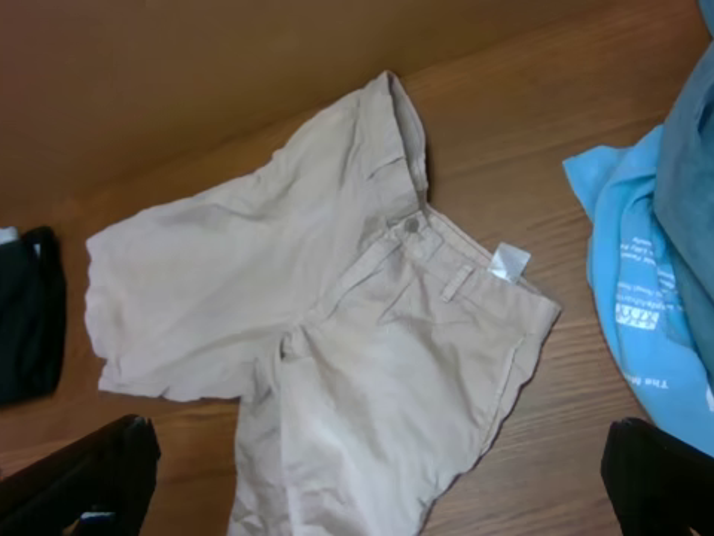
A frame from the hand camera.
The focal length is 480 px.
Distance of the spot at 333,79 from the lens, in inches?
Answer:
Close to 25.2 inches.
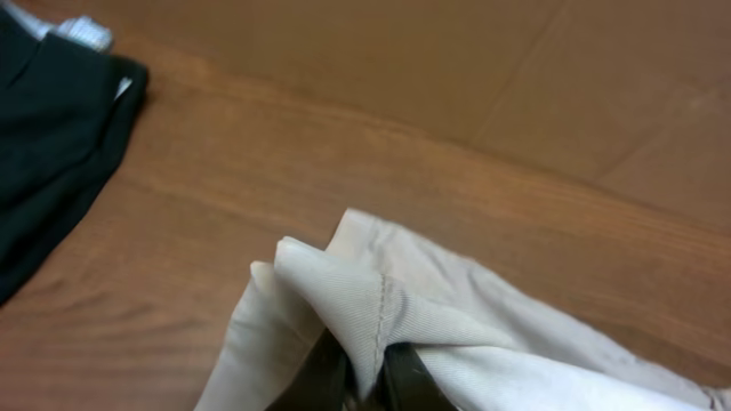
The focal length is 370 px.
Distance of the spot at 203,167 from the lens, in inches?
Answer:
Close to 12.9 inches.
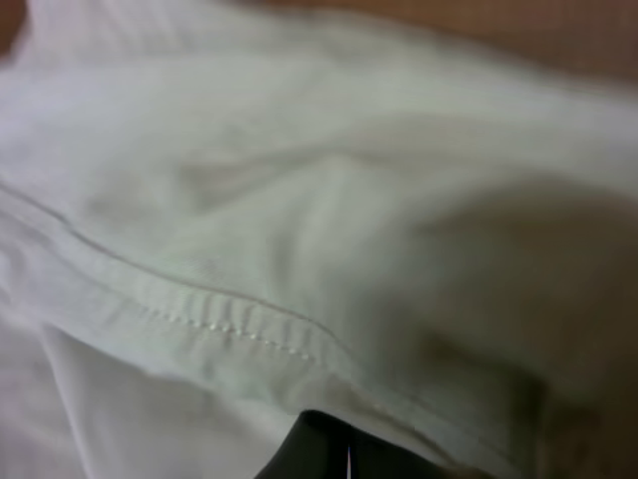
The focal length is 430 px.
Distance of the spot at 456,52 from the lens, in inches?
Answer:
Close to 6.3 inches.
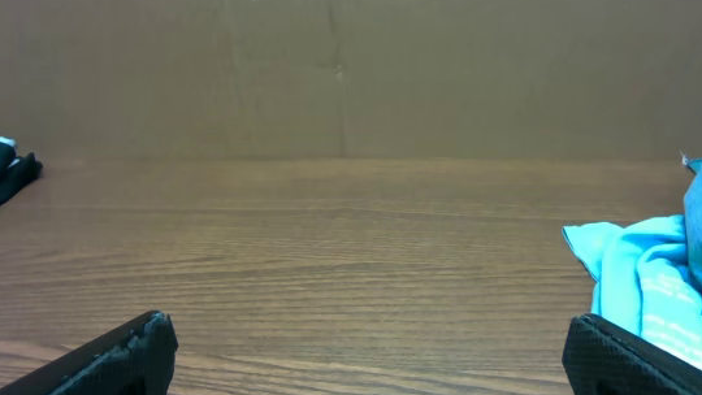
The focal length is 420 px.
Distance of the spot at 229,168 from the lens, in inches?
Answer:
Close to 25.3 inches.
